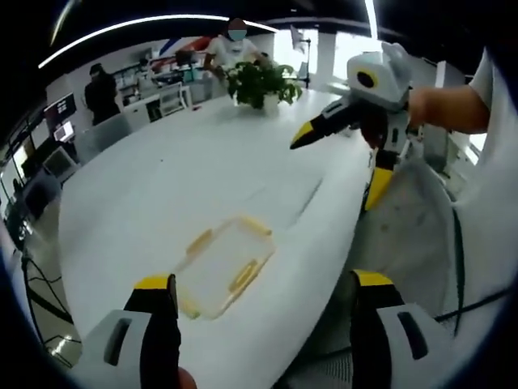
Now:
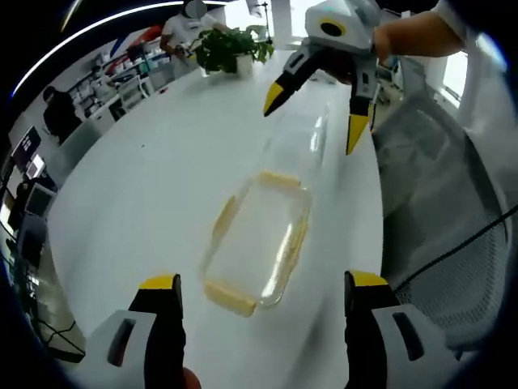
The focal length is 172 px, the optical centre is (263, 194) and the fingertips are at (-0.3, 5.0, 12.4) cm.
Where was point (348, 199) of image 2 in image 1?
[309, 258]
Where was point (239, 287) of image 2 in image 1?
[194, 297]
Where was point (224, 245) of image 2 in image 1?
[194, 265]
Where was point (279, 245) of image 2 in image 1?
[231, 277]
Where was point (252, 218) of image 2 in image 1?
[220, 250]
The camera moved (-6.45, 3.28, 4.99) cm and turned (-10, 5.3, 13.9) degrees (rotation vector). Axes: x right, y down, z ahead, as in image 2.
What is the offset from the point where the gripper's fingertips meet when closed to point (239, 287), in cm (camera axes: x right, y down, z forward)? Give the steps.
Match in image 1: (194, 297)
Lens distortion: too large to triangulate
Depth ≈ 18.5 cm
Right of the camera ≈ -2.8 cm
Down from the camera ≈ 11.1 cm
From the fingertips = (right, down, depth) - fingertips = (-2.8, 11.1, 18.5) - (-0.3, 5.0, 12.4) = (-2.5, 6.1, 6.1) cm
Would closing now pinch that exact spot? no
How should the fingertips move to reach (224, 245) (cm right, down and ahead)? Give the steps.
Match in image 1: (194, 265)
Lens distortion: too large to triangulate
Depth ≈ 21.7 cm
Right of the camera ≈ -5.1 cm
Down from the camera ≈ 6.8 cm
From the fingertips = (right, down, depth) - fingertips = (-5.1, 6.8, 21.7) - (-0.3, 5.0, 12.4) = (-4.8, 1.8, 9.3) cm
Would closing now pinch that exact spot? no
